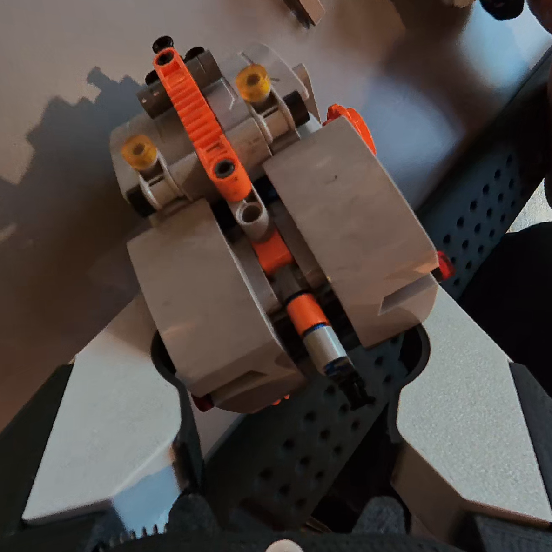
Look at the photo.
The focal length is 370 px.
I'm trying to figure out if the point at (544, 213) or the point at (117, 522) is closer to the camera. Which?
The point at (117, 522) is closer to the camera.
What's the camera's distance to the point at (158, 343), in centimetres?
The depth is 9.7 centimetres.
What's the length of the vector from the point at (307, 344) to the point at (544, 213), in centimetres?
Estimated: 51.0 centimetres.
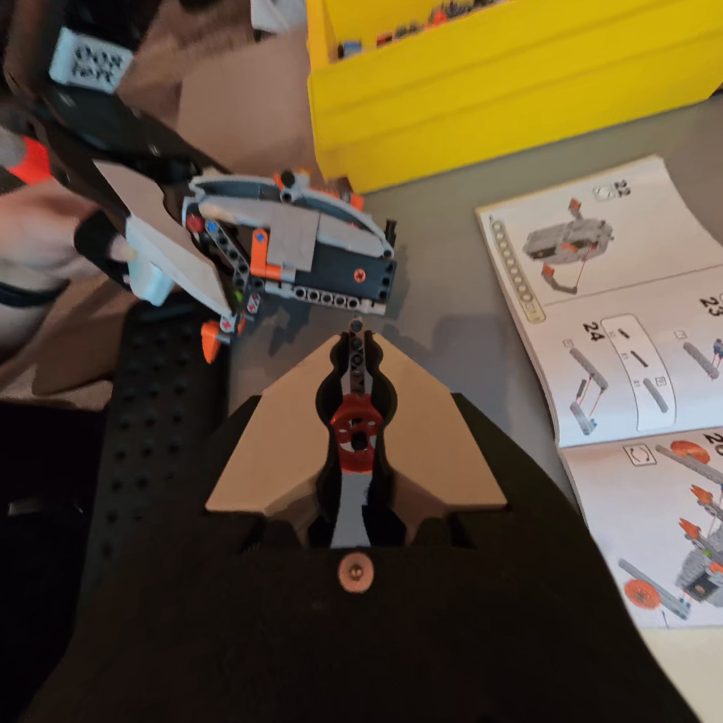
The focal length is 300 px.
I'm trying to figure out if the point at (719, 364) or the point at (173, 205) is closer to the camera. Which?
The point at (719, 364) is closer to the camera.
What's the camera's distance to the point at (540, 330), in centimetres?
The depth is 18.9 centimetres.
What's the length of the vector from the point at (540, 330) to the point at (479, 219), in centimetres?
Estimated: 10.2 centimetres.
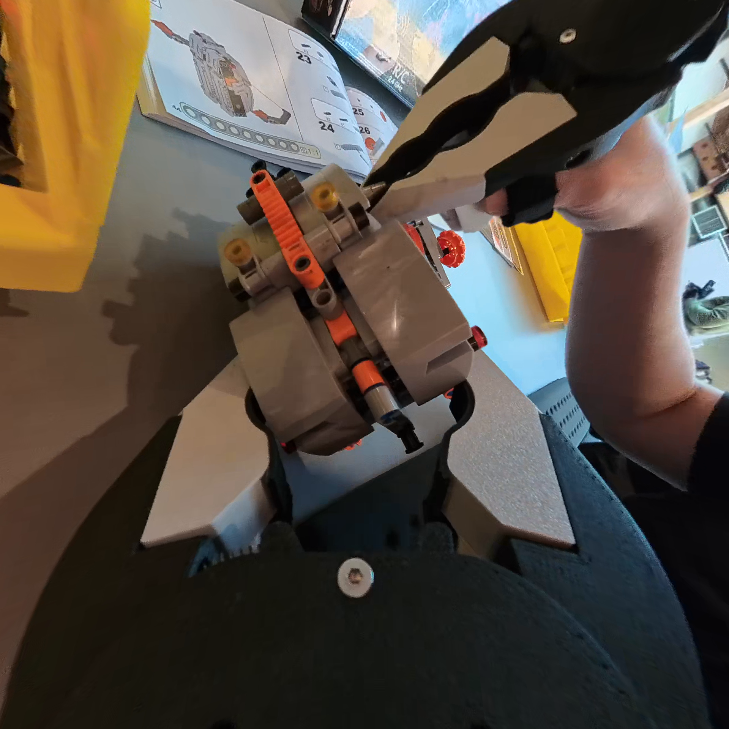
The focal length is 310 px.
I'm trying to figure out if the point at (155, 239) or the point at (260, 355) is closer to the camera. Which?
The point at (260, 355) is closer to the camera.
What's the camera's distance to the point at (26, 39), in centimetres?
The depth is 8.2 centimetres.
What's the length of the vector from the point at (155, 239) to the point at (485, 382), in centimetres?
Estimated: 15.5 centimetres.
